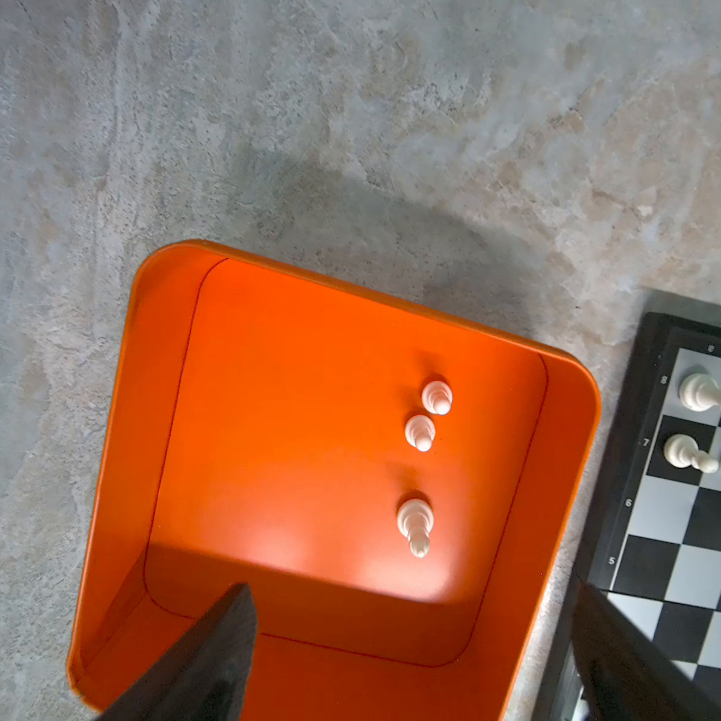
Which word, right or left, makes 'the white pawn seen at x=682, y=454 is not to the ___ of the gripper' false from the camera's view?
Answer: right
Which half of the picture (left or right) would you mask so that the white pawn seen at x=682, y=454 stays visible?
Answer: left
